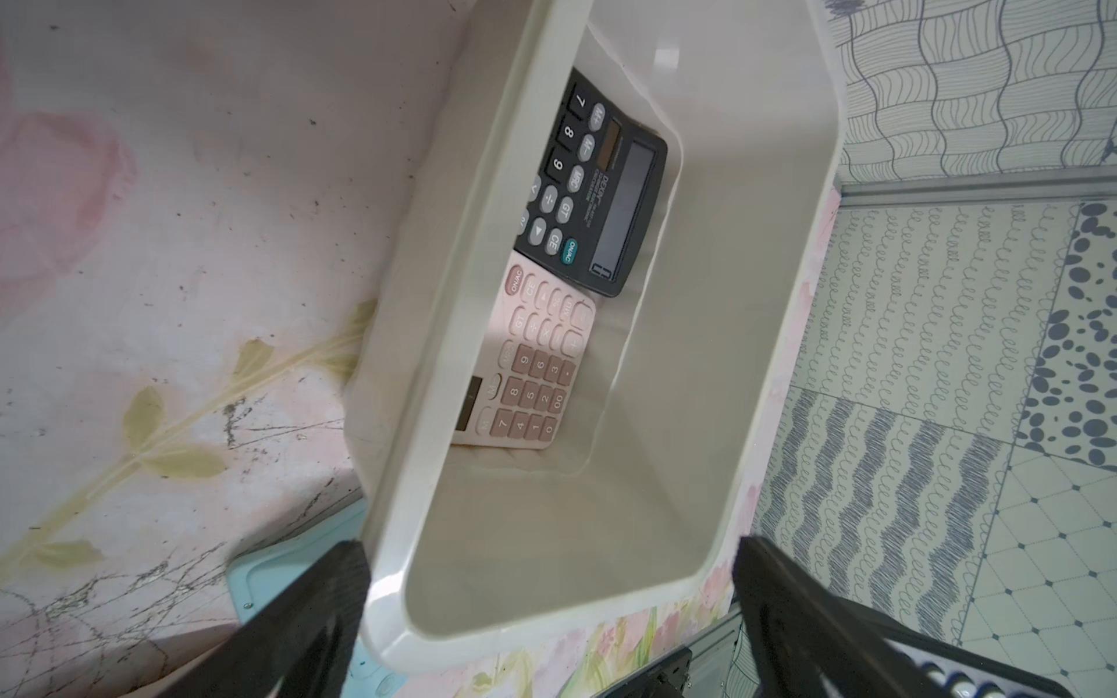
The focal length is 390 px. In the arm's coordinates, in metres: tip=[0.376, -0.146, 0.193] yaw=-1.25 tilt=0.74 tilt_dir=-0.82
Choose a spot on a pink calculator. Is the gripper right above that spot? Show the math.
Pink calculator: pixel (541, 321)
Spot straight below the gripper: (361, 392)
Gap right in the picture ~ 0.112 m
Gap up in the picture ~ 0.030 m
Picture right, in the arm's axes = (cos(yaw), sin(yaw)) = (cos(-1.25), sin(-1.25)) = (0.315, -0.949)
Picture up, in the arm's axes = (-sin(yaw), cos(yaw)) = (0.949, 0.315)
Move = gap right * picture right + gap up * picture up = 0.112 * (0.315, -0.949) + 0.030 * (0.949, 0.315) = (0.064, -0.097) m
New position = tip + move = (0.376, -0.146) + (0.064, -0.097) = (0.440, -0.243) m
Length of the move = sqrt(0.064**2 + (-0.097)**2) = 0.116 m
Lined up (within 0.02 m)? 0.116 >= 0.02, so no
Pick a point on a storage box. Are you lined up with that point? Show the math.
Storage box: pixel (634, 492)
Spot straight below the gripper: (361, 392)
Gap right in the picture ~ 0.153 m
Gap up in the picture ~ -0.082 m
Picture right, in the arm's axes = (cos(yaw), sin(yaw)) = (cos(-1.25), sin(-1.25)) = (0.315, -0.949)
Picture up, in the arm's axes = (-sin(yaw), cos(yaw)) = (0.949, 0.315)
Move = gap right * picture right + gap up * picture up = 0.153 * (0.315, -0.949) + (-0.082) * (0.949, 0.315) = (-0.030, -0.171) m
New position = tip + move = (0.376, -0.146) + (-0.030, -0.171) = (0.346, -0.317) m
Length of the move = sqrt((-0.030)**2 + (-0.171)**2) = 0.174 m
Lined up (within 0.02 m)? 0.174 >= 0.02, so no
